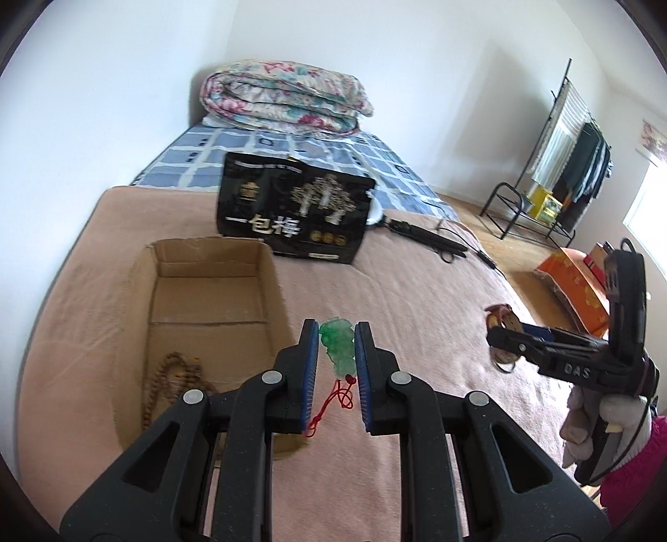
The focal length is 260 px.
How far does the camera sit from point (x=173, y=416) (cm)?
5.4cm.
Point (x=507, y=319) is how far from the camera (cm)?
21.3cm.
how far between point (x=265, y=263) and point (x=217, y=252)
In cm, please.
6.8cm.
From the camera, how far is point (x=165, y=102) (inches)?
21.6in.
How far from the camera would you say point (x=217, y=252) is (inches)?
12.4in.
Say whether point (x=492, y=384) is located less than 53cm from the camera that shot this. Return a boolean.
True
